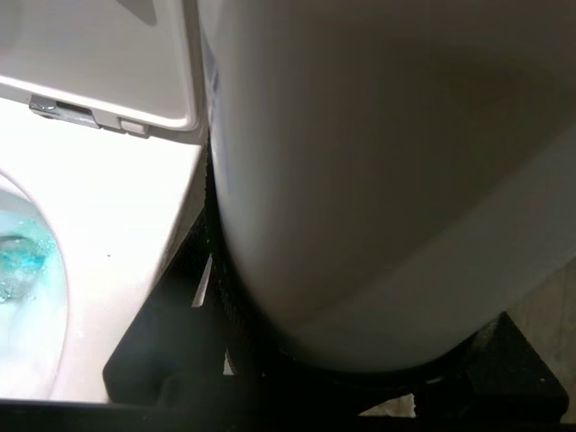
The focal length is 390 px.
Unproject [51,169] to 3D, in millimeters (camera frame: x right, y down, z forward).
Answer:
(-222, -44, 354)

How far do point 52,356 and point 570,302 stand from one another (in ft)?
3.39

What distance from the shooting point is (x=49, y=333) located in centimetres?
42.2

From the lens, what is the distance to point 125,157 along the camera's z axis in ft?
1.16

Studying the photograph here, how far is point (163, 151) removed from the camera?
13.98 inches

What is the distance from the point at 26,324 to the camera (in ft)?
1.40

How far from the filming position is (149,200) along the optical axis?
0.36m

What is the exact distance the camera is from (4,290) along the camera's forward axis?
1.408 feet

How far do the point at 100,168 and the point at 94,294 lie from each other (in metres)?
0.12

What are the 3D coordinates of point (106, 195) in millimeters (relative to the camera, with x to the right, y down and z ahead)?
(-170, -19, 355)

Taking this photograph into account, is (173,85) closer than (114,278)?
Yes

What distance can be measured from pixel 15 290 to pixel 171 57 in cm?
35.2

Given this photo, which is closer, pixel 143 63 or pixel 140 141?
pixel 143 63

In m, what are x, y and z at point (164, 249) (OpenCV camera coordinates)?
(-0.114, 0.030, 0.353)

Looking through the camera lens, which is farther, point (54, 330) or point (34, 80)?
point (54, 330)

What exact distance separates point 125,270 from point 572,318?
980mm

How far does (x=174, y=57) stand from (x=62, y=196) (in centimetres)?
19.5

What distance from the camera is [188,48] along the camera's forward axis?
24.1 cm

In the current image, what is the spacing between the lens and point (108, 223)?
355mm

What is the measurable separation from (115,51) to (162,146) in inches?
4.45

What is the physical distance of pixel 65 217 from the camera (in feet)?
1.17
